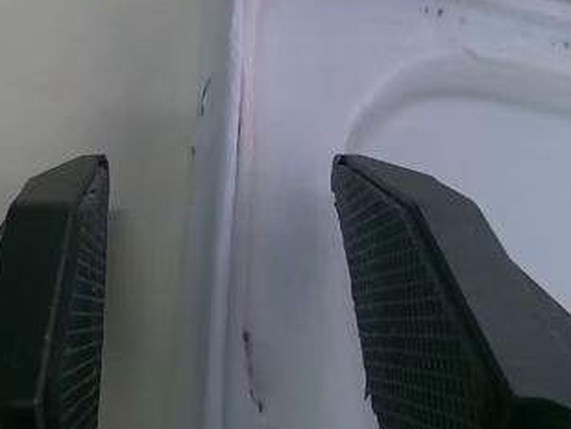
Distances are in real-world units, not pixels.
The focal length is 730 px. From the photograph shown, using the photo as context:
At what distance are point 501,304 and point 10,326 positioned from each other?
0.143ft

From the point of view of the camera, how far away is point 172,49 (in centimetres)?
11.6

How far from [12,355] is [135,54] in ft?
0.211

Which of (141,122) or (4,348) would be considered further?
(141,122)

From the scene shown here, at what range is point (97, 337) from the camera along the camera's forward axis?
0.076m

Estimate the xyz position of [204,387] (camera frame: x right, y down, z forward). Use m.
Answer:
(-0.010, 0.021, 0.093)

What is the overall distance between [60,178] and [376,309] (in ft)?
0.127

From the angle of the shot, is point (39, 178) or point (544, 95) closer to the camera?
point (39, 178)

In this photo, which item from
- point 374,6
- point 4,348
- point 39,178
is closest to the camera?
point 4,348

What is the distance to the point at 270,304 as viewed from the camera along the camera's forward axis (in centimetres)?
9.9

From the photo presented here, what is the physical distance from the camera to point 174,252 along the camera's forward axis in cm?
10.2

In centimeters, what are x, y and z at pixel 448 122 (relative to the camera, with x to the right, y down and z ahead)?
(2.6, -1.5, 12.6)

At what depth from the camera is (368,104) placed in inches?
4.59

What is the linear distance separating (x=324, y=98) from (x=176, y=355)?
0.144 ft

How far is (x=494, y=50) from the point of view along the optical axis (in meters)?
0.126

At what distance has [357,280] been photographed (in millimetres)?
90

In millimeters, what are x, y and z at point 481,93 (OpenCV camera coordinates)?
(32, -21, 128)

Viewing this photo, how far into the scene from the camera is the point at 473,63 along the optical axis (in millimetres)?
125

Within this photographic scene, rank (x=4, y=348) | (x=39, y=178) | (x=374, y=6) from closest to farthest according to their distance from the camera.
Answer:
(x=4, y=348), (x=39, y=178), (x=374, y=6)

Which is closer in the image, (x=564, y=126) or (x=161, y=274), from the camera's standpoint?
(x=161, y=274)

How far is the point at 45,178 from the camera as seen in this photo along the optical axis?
0.272ft

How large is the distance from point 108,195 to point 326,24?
0.147ft
